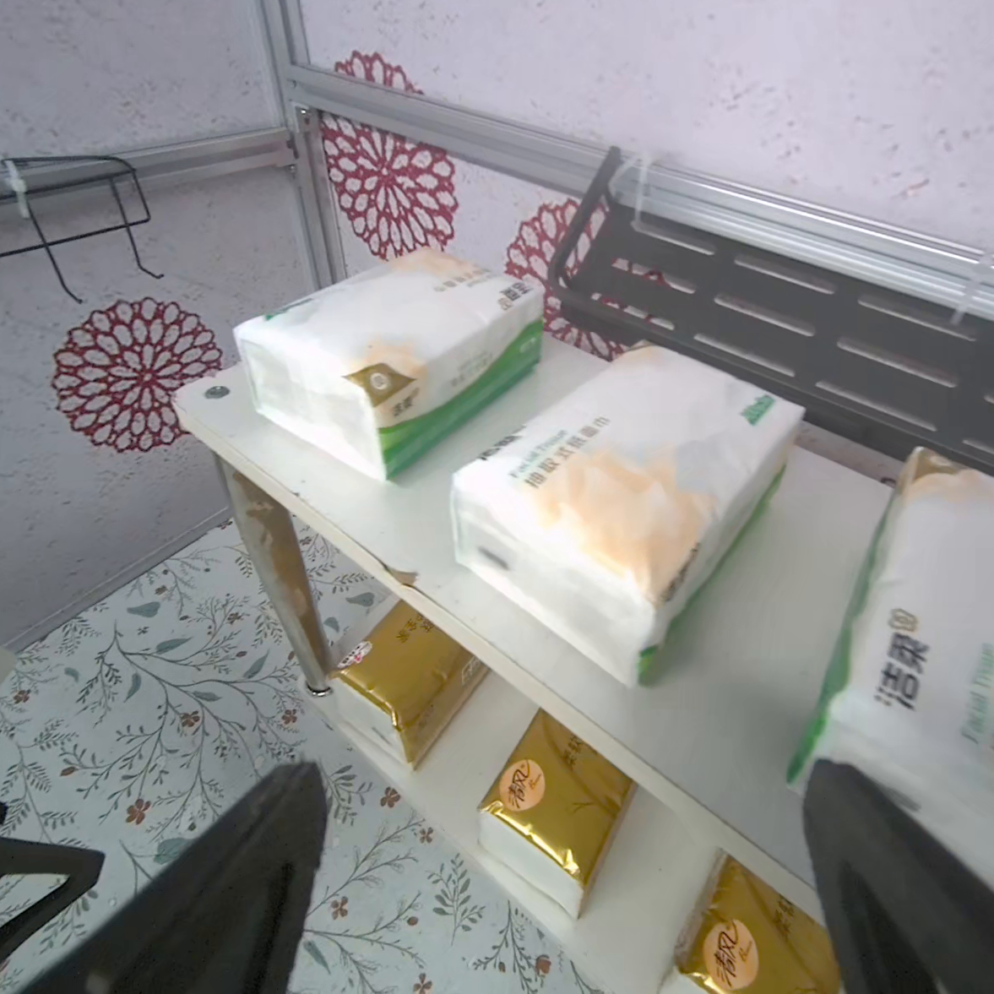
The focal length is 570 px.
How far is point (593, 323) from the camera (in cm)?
44.4
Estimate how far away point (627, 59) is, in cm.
44.0
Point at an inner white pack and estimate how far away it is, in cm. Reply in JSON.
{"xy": [600, 510], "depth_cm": 19.3}
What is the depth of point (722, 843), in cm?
18.5
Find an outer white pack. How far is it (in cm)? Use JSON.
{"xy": [387, 355], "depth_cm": 25.3}
